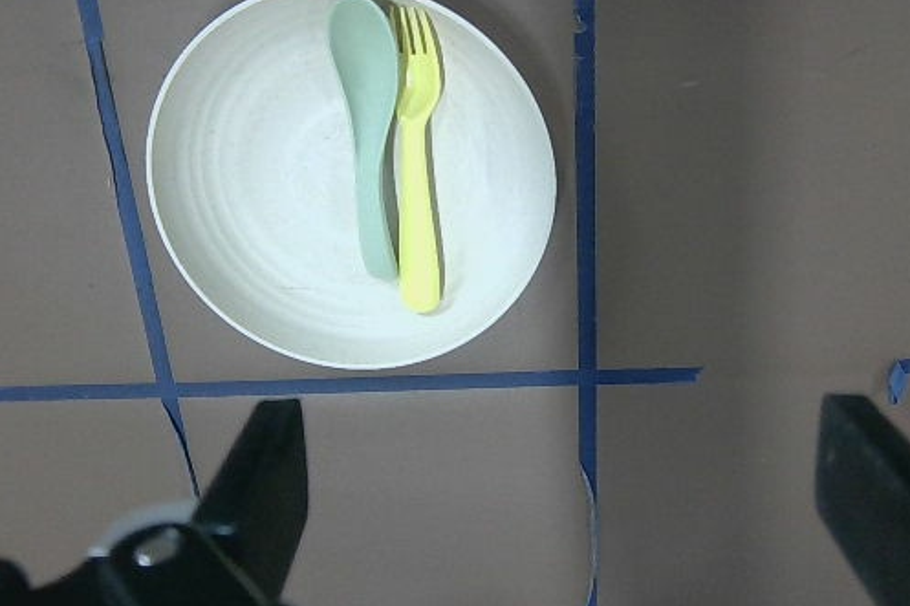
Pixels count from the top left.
- How much space is there between your fingertips and the plate at pixel 249,143? No need to be exact.
- Measured at the fingertips, my distance to the plate at pixel 249,143 is 317 millimeters.
- Robot, is the fork at pixel 420,275 under 120 millimeters from your finger tips? (yes/no)
- no
